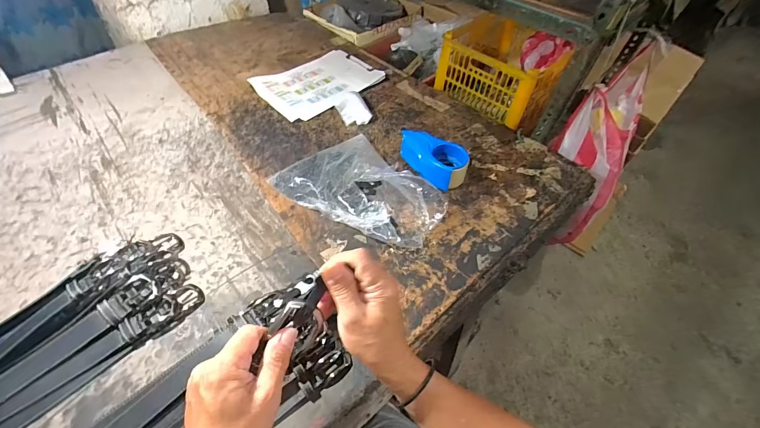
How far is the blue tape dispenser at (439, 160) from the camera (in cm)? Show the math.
Edge pixels: (400, 148), (466, 173)
Real span ≈ 15.2 cm
Span in pixels = sqrt((466 - 400)^2 + (173 - 148)^2) = 71 px
Focal length ≈ 340 px
Depth = focal length * real span / span in pixels = 340 * 15.2 / 71 = 72.8 cm
